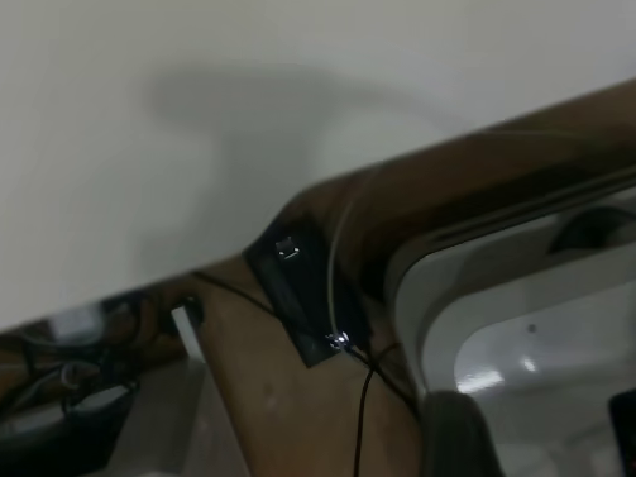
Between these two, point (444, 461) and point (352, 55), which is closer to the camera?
point (444, 461)

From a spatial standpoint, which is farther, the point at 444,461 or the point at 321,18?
the point at 321,18

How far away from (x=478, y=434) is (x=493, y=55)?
346 mm

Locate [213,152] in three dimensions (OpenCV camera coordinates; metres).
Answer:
(-0.057, -0.047, 0.425)

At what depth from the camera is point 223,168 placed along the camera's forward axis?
42.7 centimetres

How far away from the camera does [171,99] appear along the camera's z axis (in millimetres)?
418

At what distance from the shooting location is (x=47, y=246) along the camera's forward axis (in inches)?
16.98

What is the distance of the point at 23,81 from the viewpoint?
1.351 ft

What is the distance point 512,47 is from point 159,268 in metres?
0.23

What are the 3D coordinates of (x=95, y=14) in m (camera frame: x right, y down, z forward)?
(-0.115, -0.115, 0.407)

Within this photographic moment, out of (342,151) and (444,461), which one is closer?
(444,461)

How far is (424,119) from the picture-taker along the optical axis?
428 millimetres

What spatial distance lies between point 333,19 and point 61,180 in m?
0.17

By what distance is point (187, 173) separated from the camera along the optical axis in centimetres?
42.7

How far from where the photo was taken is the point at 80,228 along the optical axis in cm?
43.0

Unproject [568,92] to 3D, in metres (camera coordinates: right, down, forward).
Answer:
(0.136, -0.079, 0.429)

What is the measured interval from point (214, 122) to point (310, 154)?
0.06m

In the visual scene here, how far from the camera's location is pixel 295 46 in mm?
416

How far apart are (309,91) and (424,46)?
6.6cm

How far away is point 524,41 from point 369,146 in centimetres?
9.8

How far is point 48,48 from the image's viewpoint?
0.41m
